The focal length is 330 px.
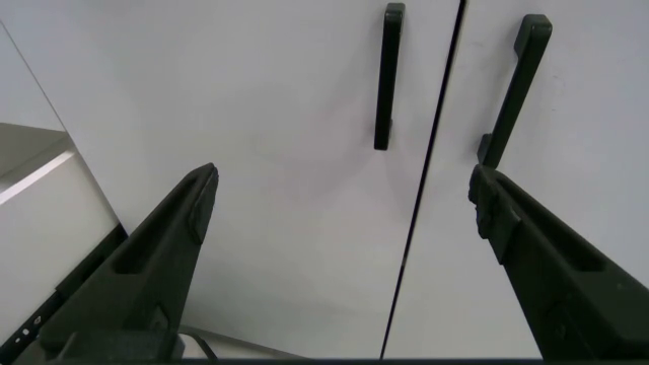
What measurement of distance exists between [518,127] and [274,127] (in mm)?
196

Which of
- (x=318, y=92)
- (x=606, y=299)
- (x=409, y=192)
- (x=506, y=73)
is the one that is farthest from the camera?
(x=409, y=192)

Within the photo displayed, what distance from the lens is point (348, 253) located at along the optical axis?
15.08 inches

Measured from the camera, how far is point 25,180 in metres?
0.38

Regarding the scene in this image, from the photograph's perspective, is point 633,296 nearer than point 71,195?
Yes

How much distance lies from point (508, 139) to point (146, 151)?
0.35 m

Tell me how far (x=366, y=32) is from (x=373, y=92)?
44 millimetres

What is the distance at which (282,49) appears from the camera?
0.25 meters

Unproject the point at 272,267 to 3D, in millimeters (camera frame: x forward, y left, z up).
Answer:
(437, 63, -109)

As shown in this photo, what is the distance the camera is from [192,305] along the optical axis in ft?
1.94

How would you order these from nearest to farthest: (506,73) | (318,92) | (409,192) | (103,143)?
1. (506,73)
2. (318,92)
3. (409,192)
4. (103,143)

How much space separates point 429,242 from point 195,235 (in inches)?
11.31

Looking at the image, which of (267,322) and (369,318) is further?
(267,322)

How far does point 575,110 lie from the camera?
0.23 meters

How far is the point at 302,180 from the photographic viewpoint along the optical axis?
326 millimetres

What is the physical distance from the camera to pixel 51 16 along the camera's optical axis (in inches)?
11.03

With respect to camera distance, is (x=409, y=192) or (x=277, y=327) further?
(x=277, y=327)

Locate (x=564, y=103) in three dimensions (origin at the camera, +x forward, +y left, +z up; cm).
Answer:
(22.5, -17.0, 5.7)

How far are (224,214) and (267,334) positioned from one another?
29.7cm

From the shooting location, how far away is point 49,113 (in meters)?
0.36

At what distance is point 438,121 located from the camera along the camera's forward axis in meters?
0.26

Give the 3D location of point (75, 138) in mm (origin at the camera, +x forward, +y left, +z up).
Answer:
(378, 281, 54)
